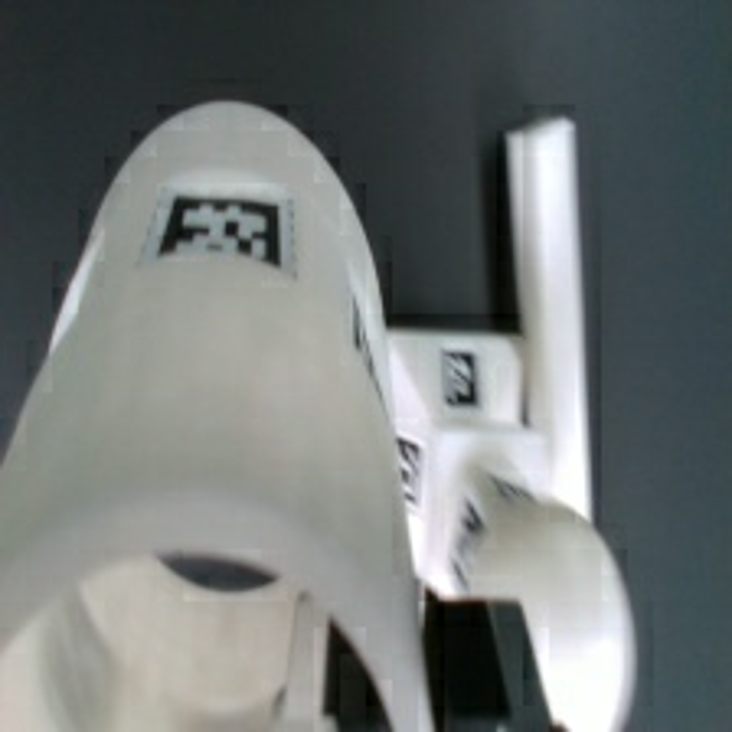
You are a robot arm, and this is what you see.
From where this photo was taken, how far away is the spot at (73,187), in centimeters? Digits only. 26.1
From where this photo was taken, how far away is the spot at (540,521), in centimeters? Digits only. 20.2
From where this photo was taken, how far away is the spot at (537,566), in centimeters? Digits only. 19.2
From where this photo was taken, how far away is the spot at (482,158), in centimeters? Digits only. 29.6
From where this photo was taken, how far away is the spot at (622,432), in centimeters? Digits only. 33.8
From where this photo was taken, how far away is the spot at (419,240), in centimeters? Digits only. 29.6
